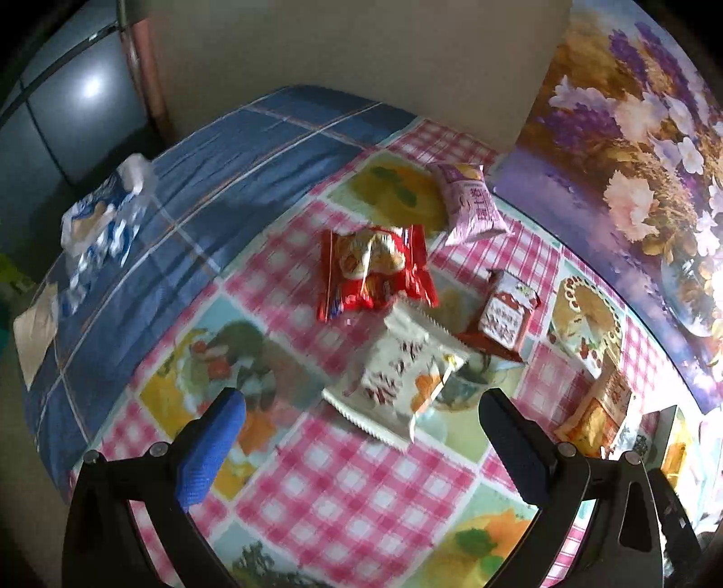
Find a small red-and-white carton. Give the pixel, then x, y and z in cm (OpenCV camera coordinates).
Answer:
(509, 312), at (11.2, 0.2, 18.8)

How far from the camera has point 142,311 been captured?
197 millimetres

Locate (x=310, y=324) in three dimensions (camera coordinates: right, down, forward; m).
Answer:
(-0.036, 0.010, 0.203)

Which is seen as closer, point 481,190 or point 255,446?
point 255,446

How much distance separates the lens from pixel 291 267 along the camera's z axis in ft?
0.730

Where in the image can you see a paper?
(34, 326)

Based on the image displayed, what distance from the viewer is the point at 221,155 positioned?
295 millimetres

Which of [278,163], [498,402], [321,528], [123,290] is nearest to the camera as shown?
[498,402]

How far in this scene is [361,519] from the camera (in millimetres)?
145

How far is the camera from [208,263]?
221 mm

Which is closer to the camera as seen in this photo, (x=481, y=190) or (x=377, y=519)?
(x=377, y=519)

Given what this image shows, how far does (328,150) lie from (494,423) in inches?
12.86

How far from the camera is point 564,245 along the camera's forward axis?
259mm

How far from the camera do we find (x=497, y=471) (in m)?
0.160

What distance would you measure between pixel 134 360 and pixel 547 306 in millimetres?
377

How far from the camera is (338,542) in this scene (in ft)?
0.446

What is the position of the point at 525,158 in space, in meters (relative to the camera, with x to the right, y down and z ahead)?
(0.181, -0.166, 0.231)

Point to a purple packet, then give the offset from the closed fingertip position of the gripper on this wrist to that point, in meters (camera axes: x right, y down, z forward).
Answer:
(472, 204), offset (0.100, -0.129, 0.089)

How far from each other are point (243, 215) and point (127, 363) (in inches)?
7.06

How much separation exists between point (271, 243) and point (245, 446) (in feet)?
0.549

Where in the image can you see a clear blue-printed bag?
[102, 222]

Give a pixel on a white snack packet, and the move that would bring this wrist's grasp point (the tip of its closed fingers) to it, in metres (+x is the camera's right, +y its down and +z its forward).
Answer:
[398, 380], offset (0.024, 0.009, 0.038)

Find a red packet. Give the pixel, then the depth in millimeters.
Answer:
(375, 272), 186 millimeters
